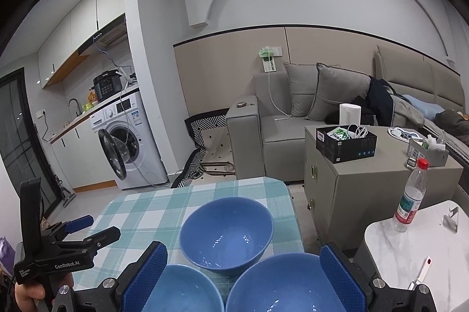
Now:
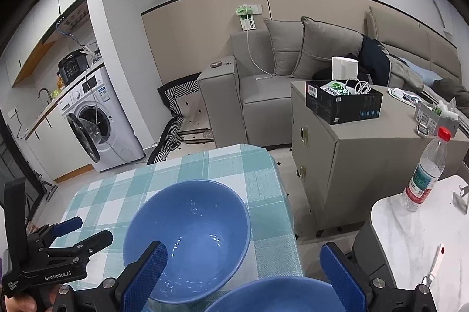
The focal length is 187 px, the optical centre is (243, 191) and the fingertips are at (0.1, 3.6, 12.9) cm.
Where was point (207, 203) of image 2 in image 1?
[243, 213]
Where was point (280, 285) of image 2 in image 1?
[289, 261]
